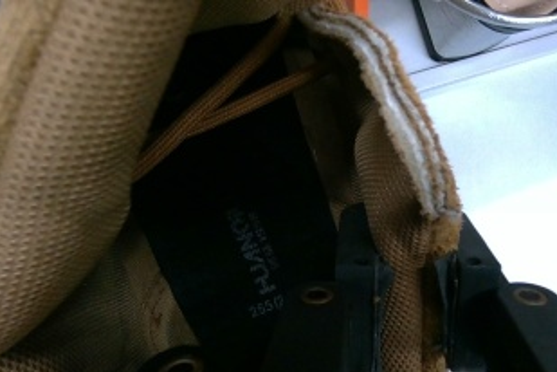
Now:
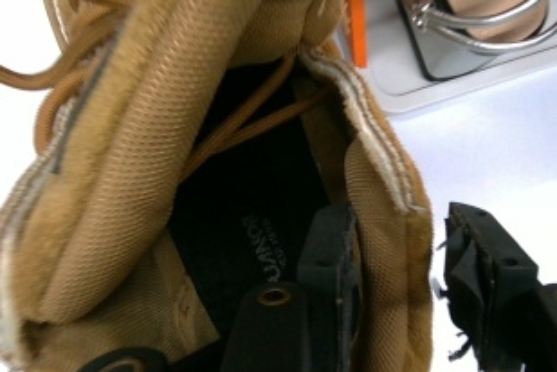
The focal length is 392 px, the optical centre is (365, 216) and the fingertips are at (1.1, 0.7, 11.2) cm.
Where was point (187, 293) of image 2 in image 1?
[162, 296]
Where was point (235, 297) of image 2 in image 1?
[219, 299]
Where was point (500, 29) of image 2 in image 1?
[520, 3]
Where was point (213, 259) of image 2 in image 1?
[192, 257]
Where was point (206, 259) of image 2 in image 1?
[183, 256]
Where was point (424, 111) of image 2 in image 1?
[427, 94]
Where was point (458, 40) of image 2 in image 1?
[477, 11]
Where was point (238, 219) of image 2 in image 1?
[222, 212]
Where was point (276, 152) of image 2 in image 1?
[266, 135]
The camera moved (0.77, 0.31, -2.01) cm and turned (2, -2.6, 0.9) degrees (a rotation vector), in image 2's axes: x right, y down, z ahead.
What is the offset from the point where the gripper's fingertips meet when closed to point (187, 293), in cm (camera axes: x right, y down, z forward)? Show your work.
In image 1: (162, 296)
Lens distortion: small
Corrected for the turn = (162, 296) rotated by (-2, 2.6, -0.9) degrees = (184, 311)
Disparity in y = 311 − 293 = 18 px
Pixels from centre = 311 − 216 = 95 px
Depth = (focal length × move down − pixels from centre × move ahead) ÷ disparity = (392 × 0.31 − 95 × (-2.01)) ÷ 18 = (121.52 − (-190.95)) ÷ 18 = 312.47 ÷ 18 = 17.4 cm
Right of the camera = (x − centre x) × depth ÷ focal length = (187 − 365) × 17.4 ÷ 392 = -7.9 cm
Down from the camera = (y − centre y) × depth ÷ focal length = (293 − 216) × 17.4 ÷ 392 = 3.4 cm
From the fingertips = (right, down, depth) − fingertips = (-7.9, 3.4, 17.4) − (1.1, 0.7, 11.2) = (-9.0, 2.7, 6.2) cm
Between the fingers? no
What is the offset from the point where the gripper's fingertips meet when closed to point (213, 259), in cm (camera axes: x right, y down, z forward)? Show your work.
In image 1: (192, 257)
Lens distortion: small
Corrected for the turn = (192, 257) rotated by (-2, 2.6, -0.9) degrees = (213, 273)
Disparity in y = 273 − 259 = 14 px
Pixels from centre = 273 − 216 = 57 px
Depth = (focal length × move down − pixels from centre × move ahead) ÷ disparity = (392 × 0.31 − 57 × (-2.01)) ÷ 14 = (121.52 − (-114.57)) ÷ 14 = 236.09 ÷ 14 = 16.9 cm
Right of the camera = (x − centre x) × depth ÷ focal length = (213 − 365) × 16.9 ÷ 392 = -6.6 cm
Down from the camera = (y − centre y) × depth ÷ focal length = (259 − 216) × 16.9 ÷ 392 = 1.9 cm
From the fingertips = (right, down, depth) − fingertips = (-6.6, 1.9, 16.9) − (1.1, 0.7, 11.2) = (-7.7, 1.2, 5.7) cm
Between the fingers? no
